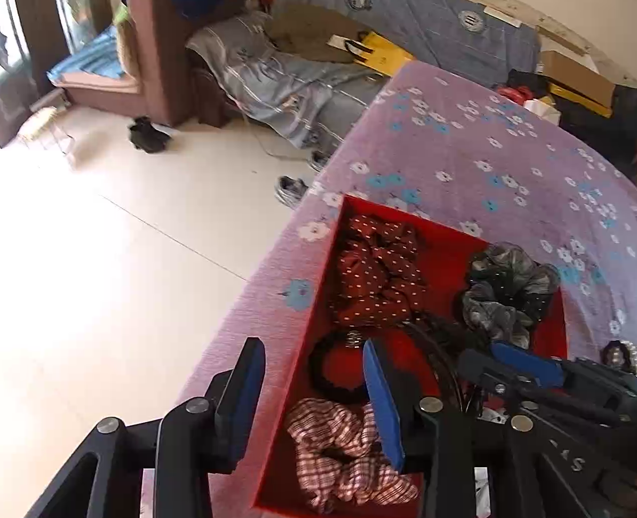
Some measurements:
### Need to know the nearer one: pixel (376, 4) or pixel (337, 337).
pixel (337, 337)

### Tell me the distance from the viewpoint to pixel (75, 335).
925 millimeters

### please estimate depth for pixel (106, 257)
1114 millimeters

### Depth to pixel (382, 504), please.
144 millimeters

